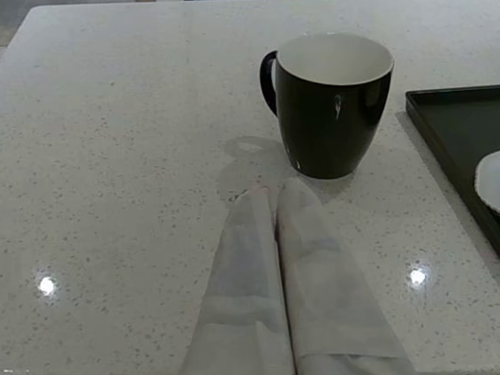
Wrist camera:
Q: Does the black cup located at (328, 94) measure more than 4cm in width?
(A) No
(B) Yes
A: (B) Yes
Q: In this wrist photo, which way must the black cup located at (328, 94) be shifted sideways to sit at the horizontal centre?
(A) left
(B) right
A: (A) left
